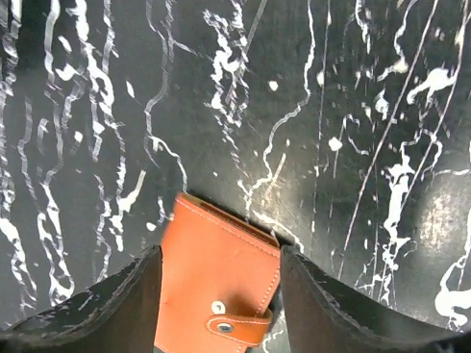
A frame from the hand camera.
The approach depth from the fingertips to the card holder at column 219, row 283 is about 0.032 m.
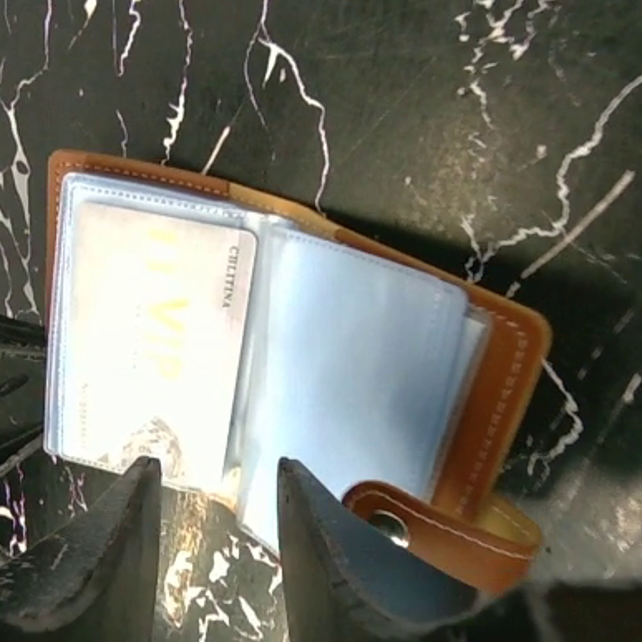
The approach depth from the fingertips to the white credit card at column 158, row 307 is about 0.060 m.
